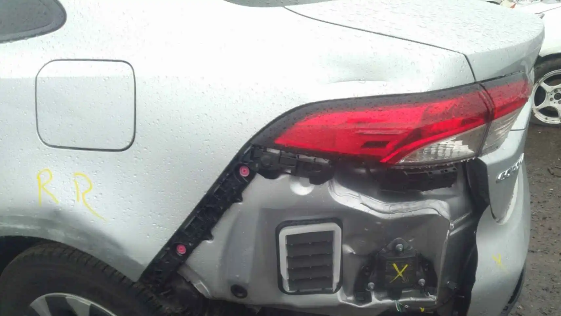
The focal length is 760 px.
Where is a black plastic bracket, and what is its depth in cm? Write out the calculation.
Location: (224, 201)
Endpoints: (140, 278), (317, 157)
Span in pixels = sqrt((317 - 140)^2 + (278 - 157)^2) = 214 px
Real span ≈ 43.4 cm
Depth = focal length * real span / span in pixels = 760 * 43.4 / 214 = 154.1 cm
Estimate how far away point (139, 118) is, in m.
1.553
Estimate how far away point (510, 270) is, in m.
1.742
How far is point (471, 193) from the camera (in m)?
1.611
